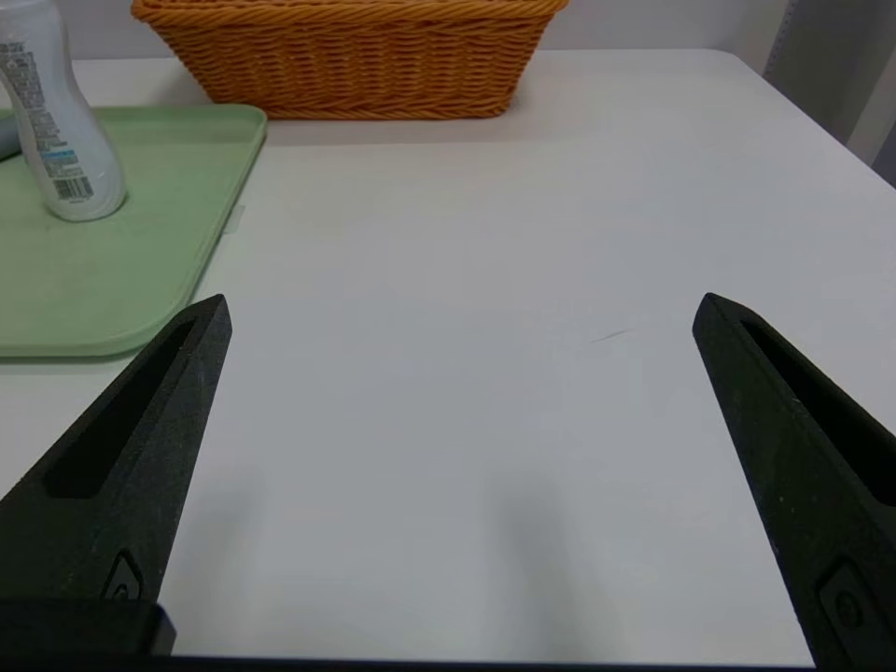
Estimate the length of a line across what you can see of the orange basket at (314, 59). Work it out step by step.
Real size ~ 24.1 cm
Opposite edges: (181, 59), (528, 59)
Size in pixels = 528 - 181 = 347 px
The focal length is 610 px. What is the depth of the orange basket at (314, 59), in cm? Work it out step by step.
Depth = focal length * real size / size in pixels = 610 * 24.1 / 347 = 42.4 cm
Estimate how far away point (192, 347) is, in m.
0.101
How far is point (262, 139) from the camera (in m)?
0.428
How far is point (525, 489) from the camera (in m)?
0.212
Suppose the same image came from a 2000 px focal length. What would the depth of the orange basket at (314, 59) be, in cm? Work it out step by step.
Depth = focal length * real size / size in pixels = 2000 * 24.1 / 347 = 138.9 cm
